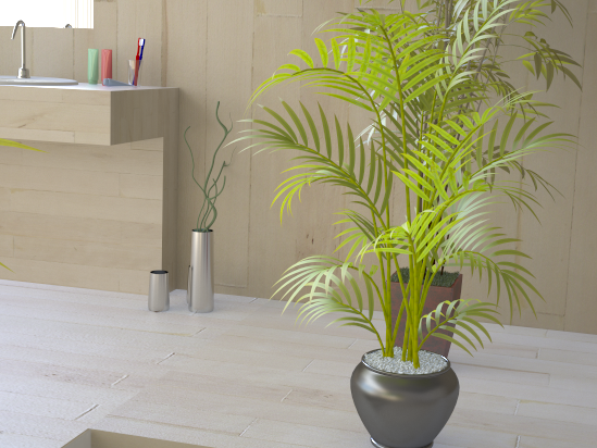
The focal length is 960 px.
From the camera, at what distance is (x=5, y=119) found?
3.25 m

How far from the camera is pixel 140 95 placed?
3.32 m

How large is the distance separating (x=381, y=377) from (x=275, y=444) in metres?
0.31

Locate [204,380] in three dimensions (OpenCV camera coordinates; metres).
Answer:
(-0.26, 0.44, 2.73)

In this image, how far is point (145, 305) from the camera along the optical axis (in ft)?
11.5

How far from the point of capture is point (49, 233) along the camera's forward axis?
373 centimetres

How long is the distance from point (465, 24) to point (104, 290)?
6.62 feet

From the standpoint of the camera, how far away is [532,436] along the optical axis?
7.81 ft

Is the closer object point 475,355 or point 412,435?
point 412,435

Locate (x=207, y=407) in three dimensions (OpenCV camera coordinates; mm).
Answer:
(-236, 475, 2523)

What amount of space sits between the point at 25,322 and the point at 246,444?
49.1 inches

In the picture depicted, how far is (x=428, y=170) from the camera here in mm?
2108

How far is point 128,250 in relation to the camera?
3637 mm

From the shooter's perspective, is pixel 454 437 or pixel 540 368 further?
pixel 540 368

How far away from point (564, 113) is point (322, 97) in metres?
0.85

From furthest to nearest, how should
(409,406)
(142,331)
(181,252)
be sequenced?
(181,252)
(142,331)
(409,406)

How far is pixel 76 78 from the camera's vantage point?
3742mm

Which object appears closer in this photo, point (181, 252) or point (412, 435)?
point (412, 435)

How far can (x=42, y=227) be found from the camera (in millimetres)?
3731

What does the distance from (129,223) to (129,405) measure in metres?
1.21

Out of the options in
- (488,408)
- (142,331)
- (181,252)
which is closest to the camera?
(488,408)

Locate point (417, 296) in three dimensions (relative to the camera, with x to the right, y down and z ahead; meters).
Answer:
(0.27, 0.16, 2.16)

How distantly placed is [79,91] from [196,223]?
756 mm
